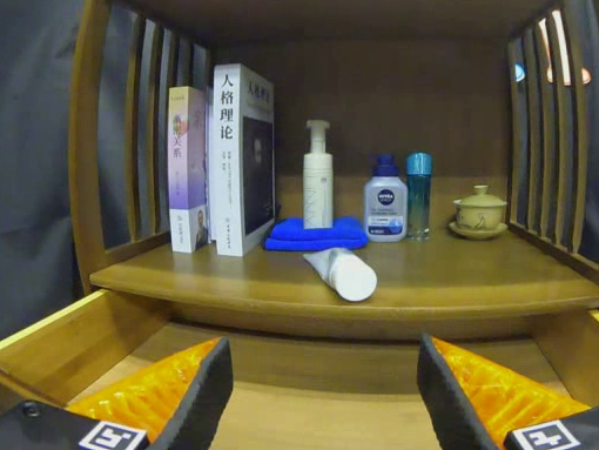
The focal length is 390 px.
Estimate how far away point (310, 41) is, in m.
0.62
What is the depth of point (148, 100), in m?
0.47
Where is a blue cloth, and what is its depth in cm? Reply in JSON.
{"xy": [294, 237], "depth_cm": 49.6}
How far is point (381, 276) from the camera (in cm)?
38.7
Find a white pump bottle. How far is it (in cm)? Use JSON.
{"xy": [315, 161], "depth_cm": 55.1}
